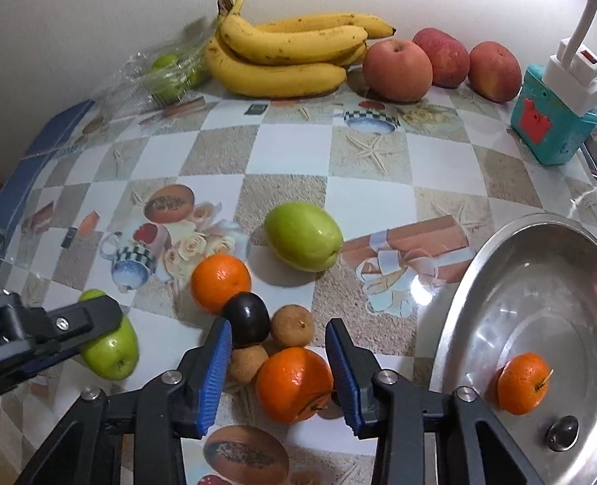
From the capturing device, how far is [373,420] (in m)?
0.065

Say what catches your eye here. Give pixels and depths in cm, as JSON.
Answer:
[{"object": "steel bowl", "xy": [479, 270], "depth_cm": 13.2}]

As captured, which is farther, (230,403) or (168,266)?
(168,266)

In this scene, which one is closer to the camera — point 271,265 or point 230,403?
point 230,403

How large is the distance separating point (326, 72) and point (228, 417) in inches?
12.16

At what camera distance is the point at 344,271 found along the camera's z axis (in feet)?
0.578

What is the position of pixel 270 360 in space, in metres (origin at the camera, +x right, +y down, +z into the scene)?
(-0.013, 0.059, 0.127)

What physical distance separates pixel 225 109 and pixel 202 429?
11.72 inches

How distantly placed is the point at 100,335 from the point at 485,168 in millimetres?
302

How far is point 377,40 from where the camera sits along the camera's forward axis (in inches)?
10.05

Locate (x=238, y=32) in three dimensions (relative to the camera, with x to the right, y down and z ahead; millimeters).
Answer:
(-59, -232, 233)

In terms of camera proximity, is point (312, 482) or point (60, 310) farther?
point (312, 482)

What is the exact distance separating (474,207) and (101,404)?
0.248 metres

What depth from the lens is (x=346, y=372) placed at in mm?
84

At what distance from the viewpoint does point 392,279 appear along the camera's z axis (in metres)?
0.169

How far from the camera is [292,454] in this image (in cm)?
12.6

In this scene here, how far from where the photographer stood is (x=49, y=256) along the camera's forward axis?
0.717 ft

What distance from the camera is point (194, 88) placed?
311 mm
